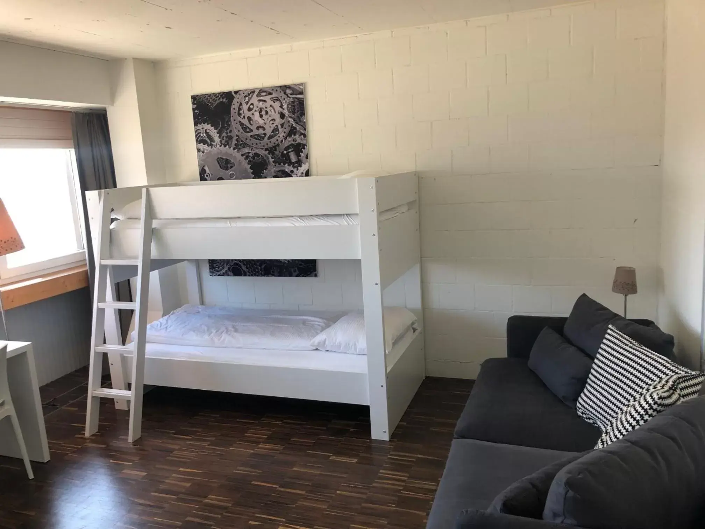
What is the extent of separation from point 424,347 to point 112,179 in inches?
107

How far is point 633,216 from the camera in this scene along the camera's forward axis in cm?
334

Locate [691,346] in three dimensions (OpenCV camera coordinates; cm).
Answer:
(151, 36, 247)

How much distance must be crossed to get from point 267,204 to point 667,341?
2026mm

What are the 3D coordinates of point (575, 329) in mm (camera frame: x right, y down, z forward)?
(1069, 309, 2664)

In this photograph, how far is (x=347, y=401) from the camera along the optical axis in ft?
10.3

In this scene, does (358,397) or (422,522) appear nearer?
(422,522)

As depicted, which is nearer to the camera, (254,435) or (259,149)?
(254,435)

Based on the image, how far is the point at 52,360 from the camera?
13.9 ft

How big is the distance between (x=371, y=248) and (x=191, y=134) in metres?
2.10

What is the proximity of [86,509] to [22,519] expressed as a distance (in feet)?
0.91

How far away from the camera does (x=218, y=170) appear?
422cm

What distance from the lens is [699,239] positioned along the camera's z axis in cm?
237

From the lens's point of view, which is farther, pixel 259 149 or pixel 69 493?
pixel 259 149

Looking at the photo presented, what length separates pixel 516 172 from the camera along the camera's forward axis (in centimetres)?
352

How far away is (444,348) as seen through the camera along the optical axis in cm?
389

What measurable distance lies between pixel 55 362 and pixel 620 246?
410cm

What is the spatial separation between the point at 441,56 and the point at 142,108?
2.24 metres

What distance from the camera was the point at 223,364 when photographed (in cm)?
338

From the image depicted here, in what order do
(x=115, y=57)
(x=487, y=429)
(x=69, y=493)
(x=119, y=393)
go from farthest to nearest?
1. (x=115, y=57)
2. (x=119, y=393)
3. (x=69, y=493)
4. (x=487, y=429)

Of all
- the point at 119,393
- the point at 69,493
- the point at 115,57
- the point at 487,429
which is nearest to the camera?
the point at 487,429

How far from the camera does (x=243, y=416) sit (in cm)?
346

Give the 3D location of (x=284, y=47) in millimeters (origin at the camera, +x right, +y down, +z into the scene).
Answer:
(-475, -1519, 3898)
